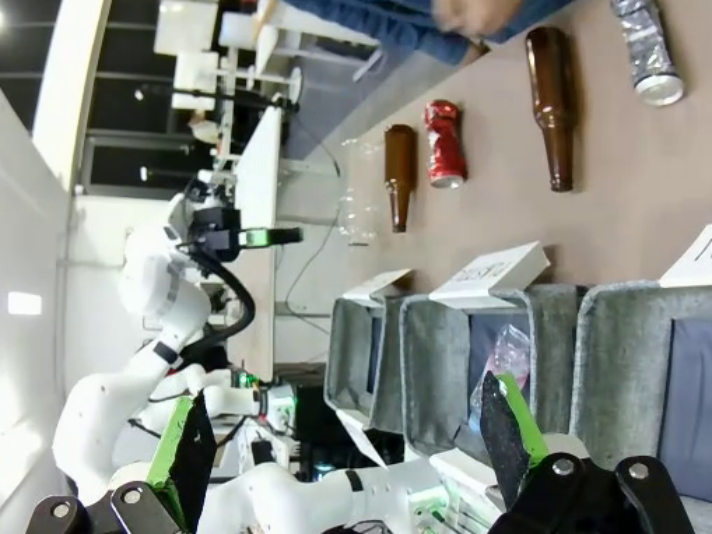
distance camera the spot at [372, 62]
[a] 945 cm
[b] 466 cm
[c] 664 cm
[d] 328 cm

d

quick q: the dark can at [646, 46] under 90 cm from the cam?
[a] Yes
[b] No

a

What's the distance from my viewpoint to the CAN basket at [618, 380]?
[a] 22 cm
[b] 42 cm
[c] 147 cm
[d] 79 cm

b

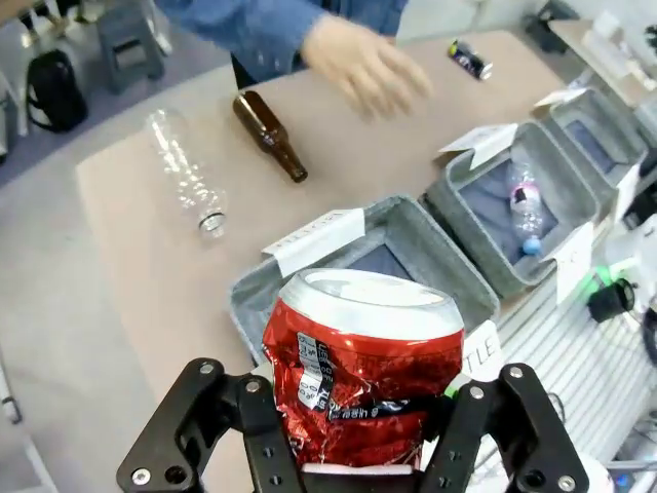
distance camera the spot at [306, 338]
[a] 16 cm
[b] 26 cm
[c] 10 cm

c

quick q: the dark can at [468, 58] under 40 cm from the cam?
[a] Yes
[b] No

b

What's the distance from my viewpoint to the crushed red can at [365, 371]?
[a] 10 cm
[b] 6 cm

a

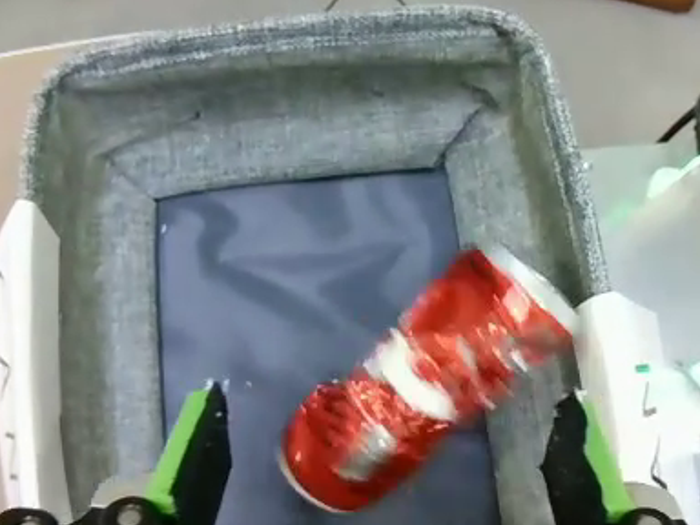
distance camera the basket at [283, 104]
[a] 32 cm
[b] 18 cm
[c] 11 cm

a

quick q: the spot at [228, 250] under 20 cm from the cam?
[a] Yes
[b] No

b

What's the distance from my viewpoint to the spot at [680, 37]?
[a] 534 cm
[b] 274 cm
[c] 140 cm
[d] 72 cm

c

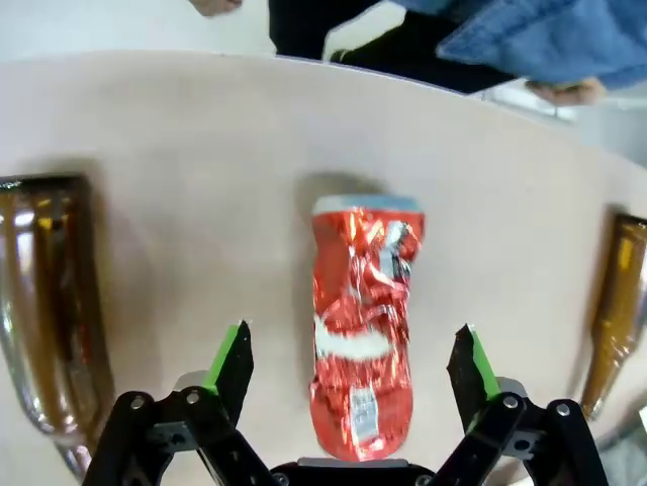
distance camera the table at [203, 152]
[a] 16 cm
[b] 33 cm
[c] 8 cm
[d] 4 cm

a

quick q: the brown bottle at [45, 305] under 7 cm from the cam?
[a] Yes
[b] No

b

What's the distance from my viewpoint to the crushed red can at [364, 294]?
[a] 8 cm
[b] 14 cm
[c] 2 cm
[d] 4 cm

b

